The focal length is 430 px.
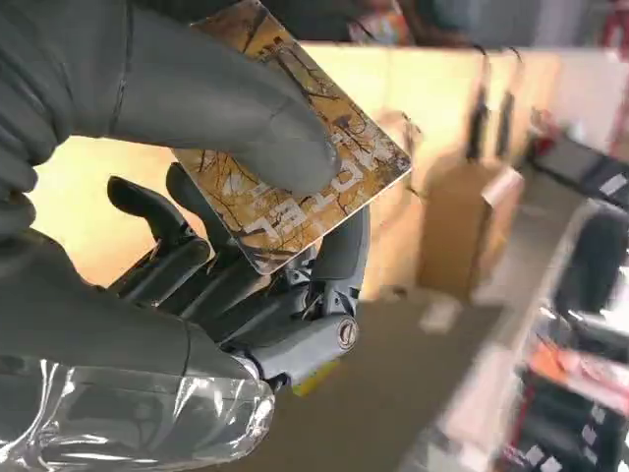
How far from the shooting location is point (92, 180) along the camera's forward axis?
0.30 metres

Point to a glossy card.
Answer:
(285,218)

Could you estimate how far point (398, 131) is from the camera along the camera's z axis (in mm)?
655

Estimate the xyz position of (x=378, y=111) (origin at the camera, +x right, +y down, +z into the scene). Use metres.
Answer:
(0.089, -0.172, 0.586)

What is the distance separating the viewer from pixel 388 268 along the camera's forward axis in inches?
31.88

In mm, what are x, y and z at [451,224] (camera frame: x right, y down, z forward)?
(260, -21, 799)

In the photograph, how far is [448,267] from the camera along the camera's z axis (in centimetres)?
84.1

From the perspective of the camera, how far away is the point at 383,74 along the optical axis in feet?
1.87

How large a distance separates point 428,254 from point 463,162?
0.24 meters

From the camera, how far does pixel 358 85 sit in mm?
529

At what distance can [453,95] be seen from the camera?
778 mm

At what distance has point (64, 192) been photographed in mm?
290

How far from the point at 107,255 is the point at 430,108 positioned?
0.58 meters
